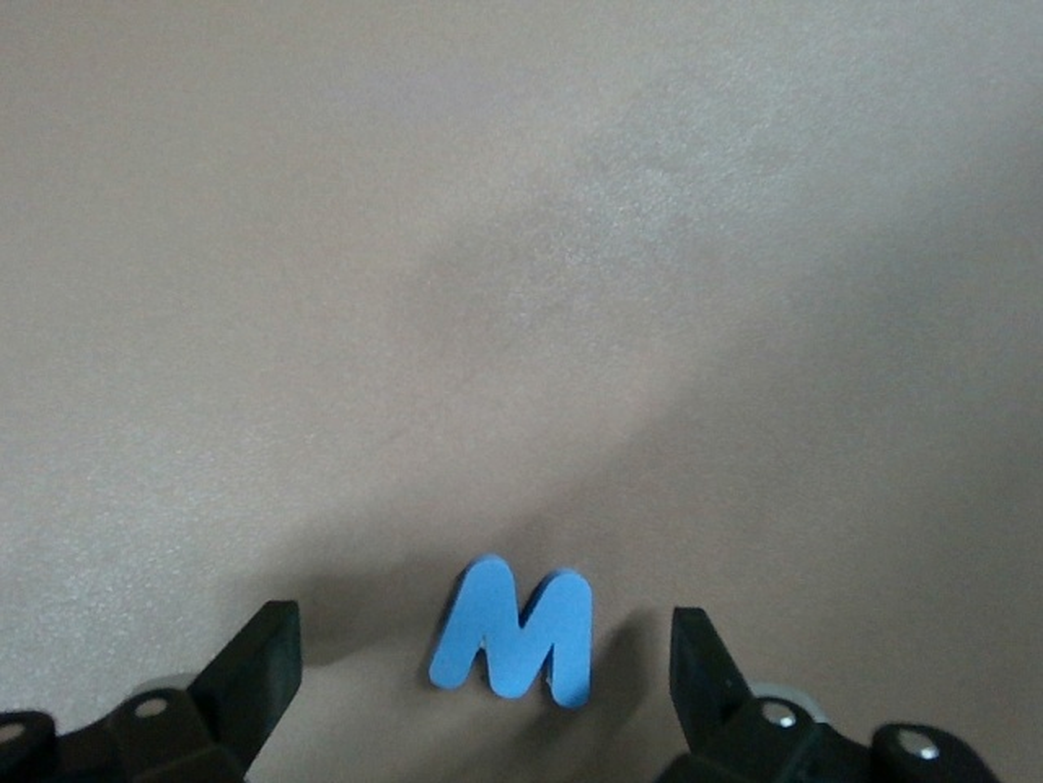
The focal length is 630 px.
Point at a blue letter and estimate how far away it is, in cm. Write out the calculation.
Pixel: (556, 628)
Opposite edges: (449, 618), (590, 640)
Span in pixels = √((590 - 449)² + (640 - 618)²) = 143 px
Actual span ≈ 3.5 cm
Depth = focal length × actual span / span in pixels = 630 × 3.5 / 143 = 15.4 cm
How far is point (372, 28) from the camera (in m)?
0.16
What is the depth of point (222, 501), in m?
0.15
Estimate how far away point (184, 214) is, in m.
0.15
